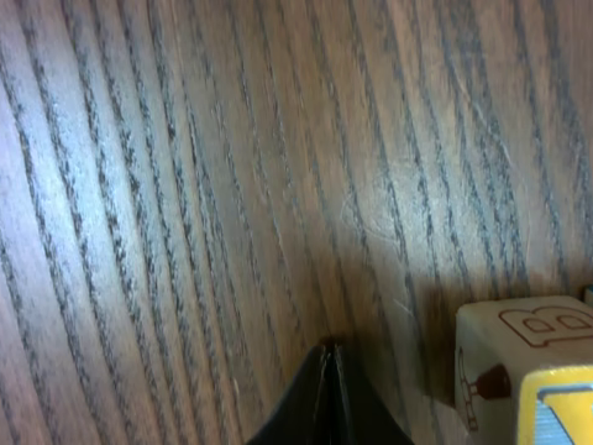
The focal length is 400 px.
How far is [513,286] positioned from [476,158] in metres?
0.03

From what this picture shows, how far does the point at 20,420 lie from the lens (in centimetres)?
10.3

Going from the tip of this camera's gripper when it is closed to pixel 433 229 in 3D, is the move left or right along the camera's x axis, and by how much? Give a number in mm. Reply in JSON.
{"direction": "right", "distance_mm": 24}

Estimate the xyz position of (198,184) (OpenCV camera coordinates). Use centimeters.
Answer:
(-2.2, -0.8, 9.1)

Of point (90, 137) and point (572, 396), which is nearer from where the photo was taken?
point (572, 396)

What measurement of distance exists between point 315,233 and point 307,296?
0.01m

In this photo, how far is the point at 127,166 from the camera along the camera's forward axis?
9.1 cm

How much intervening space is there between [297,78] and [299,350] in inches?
2.49

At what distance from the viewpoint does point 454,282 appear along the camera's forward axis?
9.3cm

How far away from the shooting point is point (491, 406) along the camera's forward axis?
0.08 meters

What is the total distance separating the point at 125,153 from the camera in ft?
0.30

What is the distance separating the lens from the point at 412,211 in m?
0.09

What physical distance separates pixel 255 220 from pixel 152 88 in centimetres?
3.6

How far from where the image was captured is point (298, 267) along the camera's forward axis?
0.09m

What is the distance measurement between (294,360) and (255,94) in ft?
0.21

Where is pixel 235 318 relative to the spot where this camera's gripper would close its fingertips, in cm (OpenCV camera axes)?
(-2.2, -1.2, 0.2)

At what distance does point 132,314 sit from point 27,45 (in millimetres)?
62

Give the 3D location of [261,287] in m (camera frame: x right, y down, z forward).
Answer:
(-0.008, 0.015, 0.095)

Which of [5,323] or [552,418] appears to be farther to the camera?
[5,323]

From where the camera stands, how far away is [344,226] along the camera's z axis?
0.09 m

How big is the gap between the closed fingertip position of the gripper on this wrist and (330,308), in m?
0.01

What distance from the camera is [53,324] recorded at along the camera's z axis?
9.8cm

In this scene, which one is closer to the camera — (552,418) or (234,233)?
(552,418)

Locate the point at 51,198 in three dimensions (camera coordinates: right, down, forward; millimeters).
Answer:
(-54, -5, 93)
